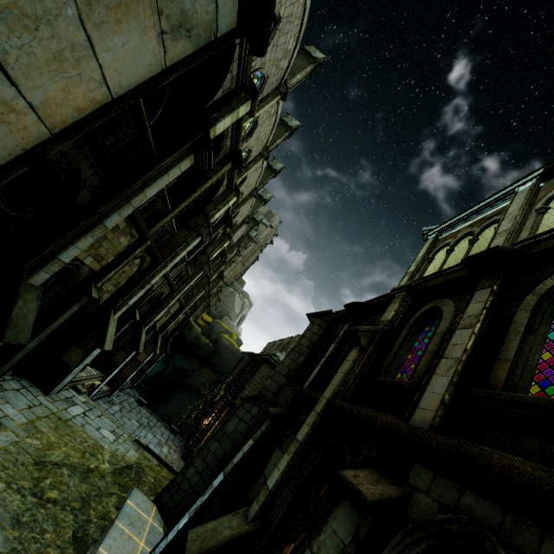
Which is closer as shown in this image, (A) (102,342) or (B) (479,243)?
(B) (479,243)

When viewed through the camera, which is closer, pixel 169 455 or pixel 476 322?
pixel 476 322

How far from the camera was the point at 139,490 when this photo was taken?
30.4 ft

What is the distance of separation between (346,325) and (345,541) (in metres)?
6.52

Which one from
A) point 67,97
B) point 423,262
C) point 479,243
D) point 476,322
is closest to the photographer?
point 67,97

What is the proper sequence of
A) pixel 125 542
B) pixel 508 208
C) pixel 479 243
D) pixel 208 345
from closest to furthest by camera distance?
pixel 125 542
pixel 508 208
pixel 479 243
pixel 208 345

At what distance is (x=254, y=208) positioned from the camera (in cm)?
3494

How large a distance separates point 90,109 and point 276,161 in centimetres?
3089

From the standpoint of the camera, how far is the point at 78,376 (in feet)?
44.4

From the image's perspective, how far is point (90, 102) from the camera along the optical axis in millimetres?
2109

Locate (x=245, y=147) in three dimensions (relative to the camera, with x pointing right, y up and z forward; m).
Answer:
(-2.31, 9.45, 20.23)

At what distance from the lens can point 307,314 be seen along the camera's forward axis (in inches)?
469

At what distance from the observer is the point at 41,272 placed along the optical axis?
662cm

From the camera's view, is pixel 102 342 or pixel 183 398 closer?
pixel 102 342

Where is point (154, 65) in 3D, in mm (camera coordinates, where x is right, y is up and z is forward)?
(-1030, 1780, 2330)

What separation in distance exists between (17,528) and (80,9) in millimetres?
8877

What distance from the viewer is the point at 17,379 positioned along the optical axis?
1015 centimetres

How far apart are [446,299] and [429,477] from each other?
144 inches

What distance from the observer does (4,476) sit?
6445mm

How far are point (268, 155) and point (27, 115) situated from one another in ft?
76.3

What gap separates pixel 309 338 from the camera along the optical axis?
36.7 feet

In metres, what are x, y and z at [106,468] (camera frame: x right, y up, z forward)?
(-5.84, -6.59, 9.52)

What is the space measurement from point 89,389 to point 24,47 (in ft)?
59.0
